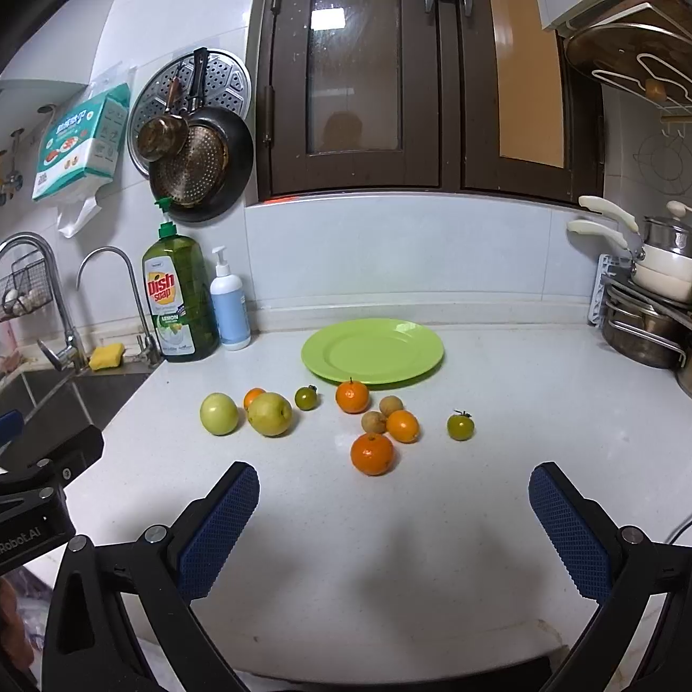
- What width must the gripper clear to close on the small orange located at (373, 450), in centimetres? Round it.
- about 4cm
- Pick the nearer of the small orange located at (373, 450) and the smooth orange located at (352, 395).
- the small orange
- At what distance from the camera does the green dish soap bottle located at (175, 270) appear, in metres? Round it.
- about 0.43m
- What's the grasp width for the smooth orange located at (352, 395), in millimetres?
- about 40mm
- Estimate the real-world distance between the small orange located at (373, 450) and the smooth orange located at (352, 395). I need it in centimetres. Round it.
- about 10cm
